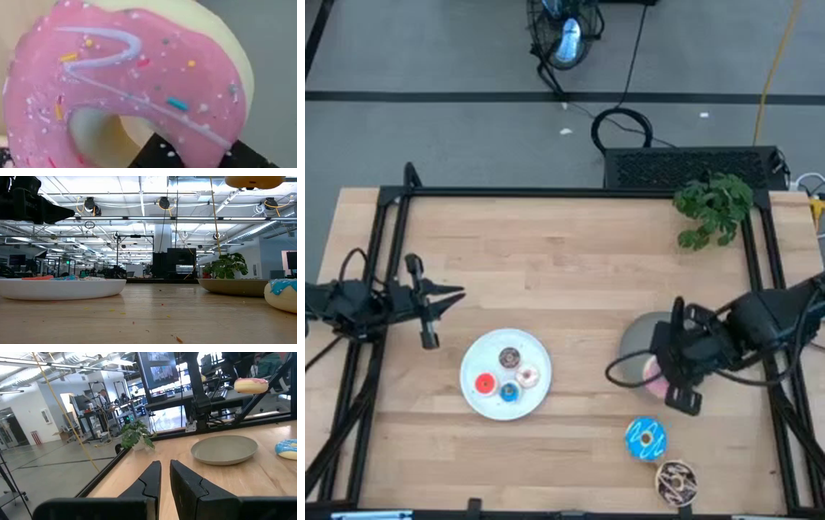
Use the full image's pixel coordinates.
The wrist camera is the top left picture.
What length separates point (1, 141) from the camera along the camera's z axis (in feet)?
0.980

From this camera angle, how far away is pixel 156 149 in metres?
0.083

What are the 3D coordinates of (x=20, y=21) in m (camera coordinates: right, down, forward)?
(-0.114, -0.055, 0.307)

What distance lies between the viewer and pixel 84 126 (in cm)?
9.9

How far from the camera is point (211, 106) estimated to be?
82 millimetres

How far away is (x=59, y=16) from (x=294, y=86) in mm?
237

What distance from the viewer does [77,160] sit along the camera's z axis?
3.91 inches

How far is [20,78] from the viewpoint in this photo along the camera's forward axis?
9.6 centimetres

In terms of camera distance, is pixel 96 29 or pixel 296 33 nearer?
pixel 96 29

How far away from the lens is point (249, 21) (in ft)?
0.911

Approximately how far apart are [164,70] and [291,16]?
0.226 m

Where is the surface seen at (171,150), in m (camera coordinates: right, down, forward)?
(0.005, 0.015, 0.082)

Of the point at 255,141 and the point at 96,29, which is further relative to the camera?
the point at 255,141

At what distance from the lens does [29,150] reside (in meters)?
0.101
